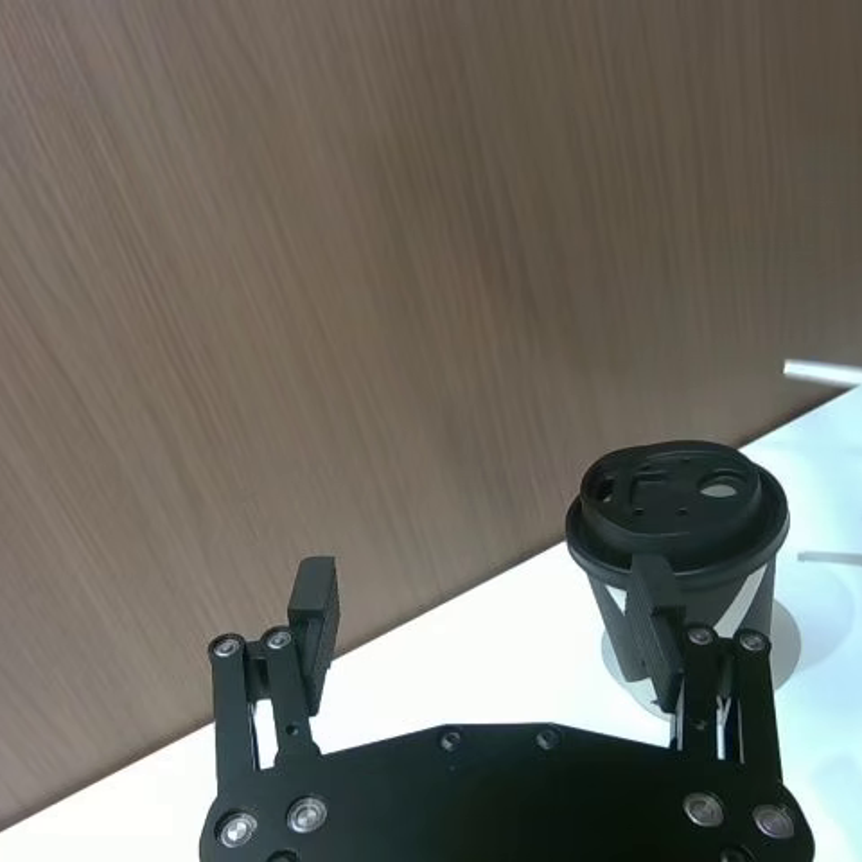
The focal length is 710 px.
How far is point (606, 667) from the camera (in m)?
0.362
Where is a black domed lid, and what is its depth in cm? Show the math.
Pixel: (685, 501)
Edge pixels: (567, 520), (785, 504)
Apparent size = sqrt((785 - 567)^2 + (520 - 504)^2) = 219 px
Physical size: about 8.5 cm
Depth = focal length * physical size / apparent size = 710 * 8.5 / 219 = 27.6 cm
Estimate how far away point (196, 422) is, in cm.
34.6
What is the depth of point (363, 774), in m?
0.120
